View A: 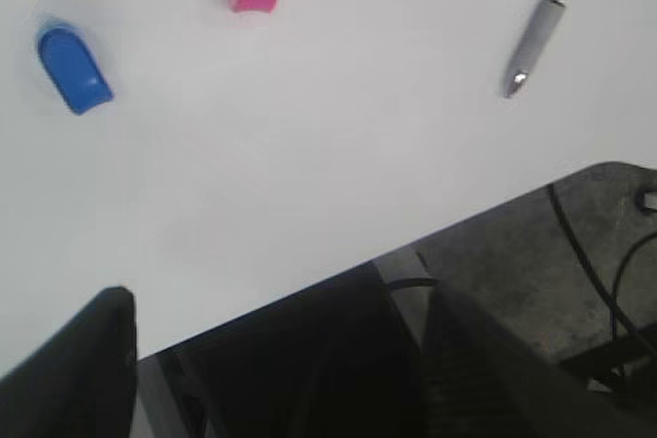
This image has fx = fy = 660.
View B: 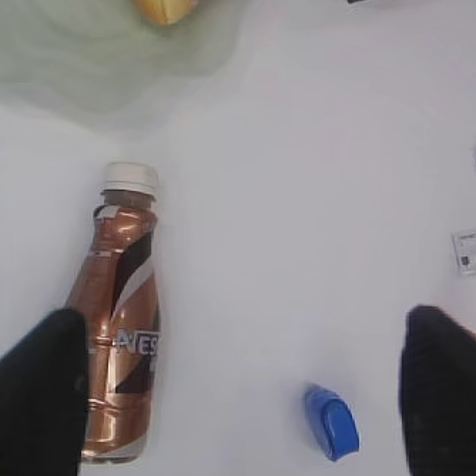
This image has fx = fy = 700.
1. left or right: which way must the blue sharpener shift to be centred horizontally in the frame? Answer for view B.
left
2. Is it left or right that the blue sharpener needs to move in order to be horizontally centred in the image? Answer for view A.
right
